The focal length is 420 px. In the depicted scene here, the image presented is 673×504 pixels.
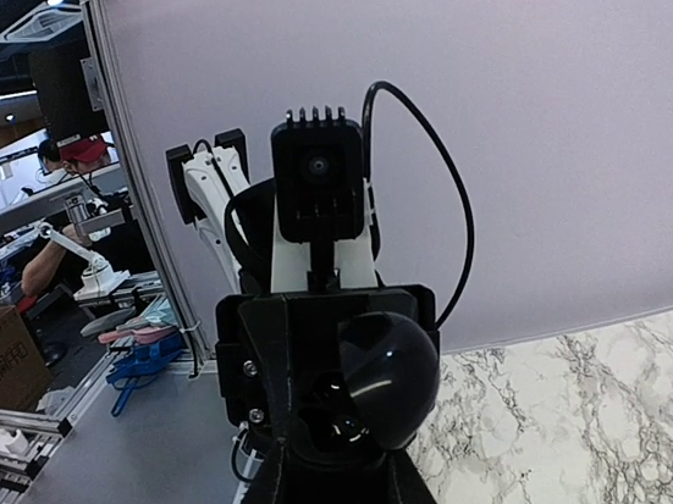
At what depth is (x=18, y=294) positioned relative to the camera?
7.528ft

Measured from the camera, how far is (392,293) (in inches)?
7.20

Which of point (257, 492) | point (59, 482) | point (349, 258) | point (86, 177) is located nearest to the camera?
point (257, 492)

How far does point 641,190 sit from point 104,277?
4.589ft

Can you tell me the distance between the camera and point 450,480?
0.421 meters

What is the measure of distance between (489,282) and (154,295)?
90.8 cm

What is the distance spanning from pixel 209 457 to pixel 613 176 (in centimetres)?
74.6

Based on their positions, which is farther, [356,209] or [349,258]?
[349,258]

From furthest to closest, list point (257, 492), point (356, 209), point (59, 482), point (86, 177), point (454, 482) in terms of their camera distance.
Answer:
point (86, 177) → point (59, 482) → point (454, 482) → point (356, 209) → point (257, 492)

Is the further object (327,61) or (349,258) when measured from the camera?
(327,61)

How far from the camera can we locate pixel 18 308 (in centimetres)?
223.6

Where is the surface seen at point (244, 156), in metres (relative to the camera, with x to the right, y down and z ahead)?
(-0.109, -0.113, 0.485)

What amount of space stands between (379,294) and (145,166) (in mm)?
603

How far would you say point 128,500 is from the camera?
1.502 ft

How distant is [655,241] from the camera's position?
59.4cm

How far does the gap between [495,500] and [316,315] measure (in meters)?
0.361

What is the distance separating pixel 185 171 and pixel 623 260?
0.694 meters

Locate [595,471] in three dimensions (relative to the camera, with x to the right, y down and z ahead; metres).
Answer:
(0.291, 0.246, 0.367)

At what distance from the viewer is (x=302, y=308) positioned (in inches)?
6.99

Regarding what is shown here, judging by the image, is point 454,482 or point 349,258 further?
point 454,482

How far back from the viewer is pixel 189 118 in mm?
615

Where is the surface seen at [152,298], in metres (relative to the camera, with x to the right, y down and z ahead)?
(-0.532, 0.134, 1.133)

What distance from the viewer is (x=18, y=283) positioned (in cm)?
237.8
